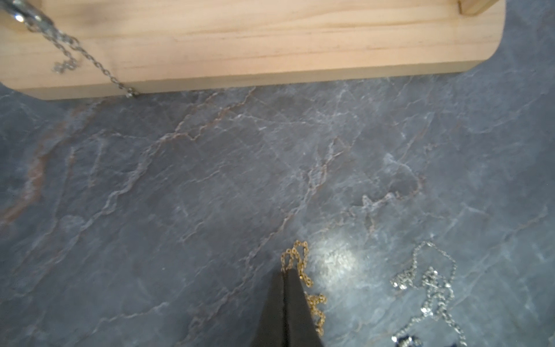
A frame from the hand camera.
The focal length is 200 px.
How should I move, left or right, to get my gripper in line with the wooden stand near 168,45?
left
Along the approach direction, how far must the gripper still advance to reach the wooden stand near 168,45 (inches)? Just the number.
1.6
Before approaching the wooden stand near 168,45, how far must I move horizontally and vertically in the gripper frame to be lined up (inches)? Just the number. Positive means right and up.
[-2.0, 3.8]
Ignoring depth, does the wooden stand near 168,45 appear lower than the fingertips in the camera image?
no
